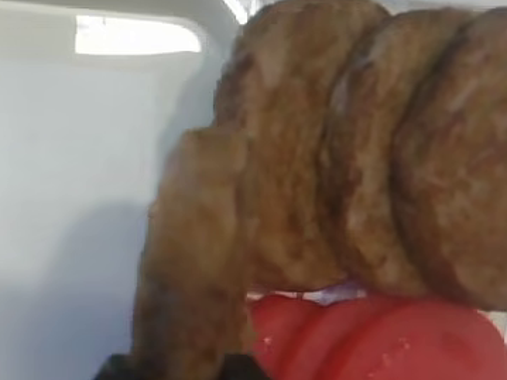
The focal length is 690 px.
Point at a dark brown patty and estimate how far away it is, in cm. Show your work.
Position in the image: (382, 75)
Edges: (364, 283), (407, 12)
Apparent size = √((407 - 364)² + (283 - 12)²) = 274 px
Physical size ≈ 8.0 cm
Depth = focal length × physical size / apparent size = 690 × 8.0 / 274 = 20.1 cm
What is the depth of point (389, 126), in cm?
19.8
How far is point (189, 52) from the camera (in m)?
0.250
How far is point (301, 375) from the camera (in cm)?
21.8
